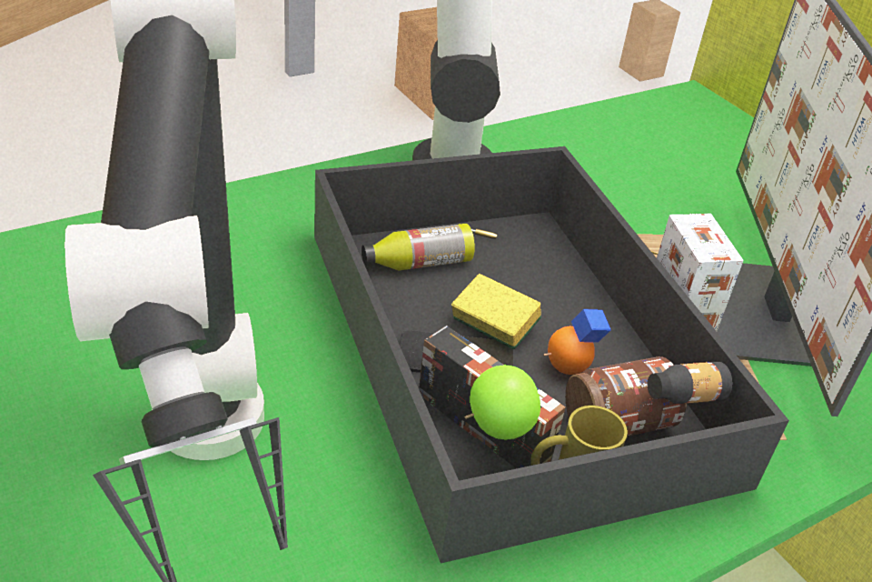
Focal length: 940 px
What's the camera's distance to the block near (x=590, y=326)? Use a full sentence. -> The distance between the camera and the block near (x=590, y=326) comes out to 118 cm.
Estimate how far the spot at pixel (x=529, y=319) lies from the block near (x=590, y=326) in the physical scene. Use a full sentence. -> The Euclidean distance from the block near (x=590, y=326) to the spot at pixel (x=529, y=319) measures 10 cm.
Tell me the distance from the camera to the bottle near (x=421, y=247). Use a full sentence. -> The bottle near (x=421, y=247) lies at roughly 135 cm from the camera.
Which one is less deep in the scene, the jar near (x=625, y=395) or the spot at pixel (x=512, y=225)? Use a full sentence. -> Comparing how far the jar near (x=625, y=395) and the spot at pixel (x=512, y=225) are from the camera, the nearer is the jar near (x=625, y=395).
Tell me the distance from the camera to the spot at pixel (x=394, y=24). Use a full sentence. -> The camera is separated from the spot at pixel (x=394, y=24) by 422 cm.
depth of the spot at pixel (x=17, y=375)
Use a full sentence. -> The depth of the spot at pixel (x=17, y=375) is 115 cm.
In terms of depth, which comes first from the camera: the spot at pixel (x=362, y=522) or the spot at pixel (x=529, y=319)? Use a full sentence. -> Of the two, the spot at pixel (x=362, y=522) and the spot at pixel (x=529, y=319), the one nearest the camera is the spot at pixel (x=362, y=522).
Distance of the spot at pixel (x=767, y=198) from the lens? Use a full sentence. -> The estimated depth of the spot at pixel (x=767, y=198) from the camera is 140 cm.
